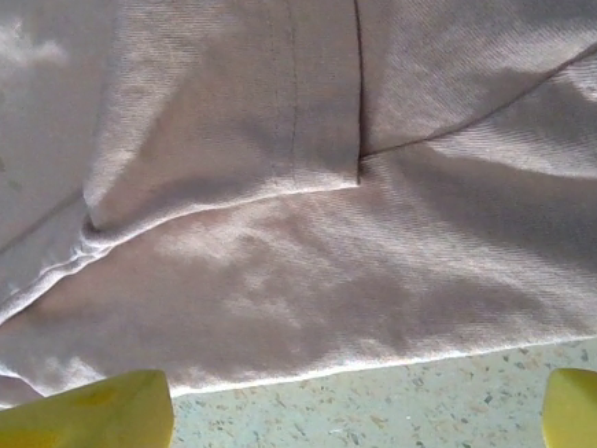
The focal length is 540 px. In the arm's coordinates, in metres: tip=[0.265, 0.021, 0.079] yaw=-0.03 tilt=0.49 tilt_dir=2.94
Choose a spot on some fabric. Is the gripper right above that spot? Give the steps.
Fabric: pixel (255, 121)
Spot straight below the gripper: (470, 236)
Gap right in the picture ≈ -0.071 m
Gap up in the picture ≈ 0.025 m
Picture right, in the arm's axes = (cos(yaw), sin(yaw)) = (cos(-0.03), sin(-0.03)) = (1.000, -0.030)
Picture up, in the arm's axes = (-sin(yaw), cos(yaw)) = (0.030, 1.000)
Move = gap right * picture right + gap up * picture up = -0.071 * (1.000, -0.030) + 0.025 * (0.030, 1.000) = (-0.070, 0.027) m
Target = tip + move = (0.265, 0.021) + (-0.070, 0.027) = (0.195, 0.048) m
Length of the move = sqrt((-0.070)^2 + 0.027^2) = 0.075 m
Lined up (within 0.02 m)? 0.075 >= 0.02, so no
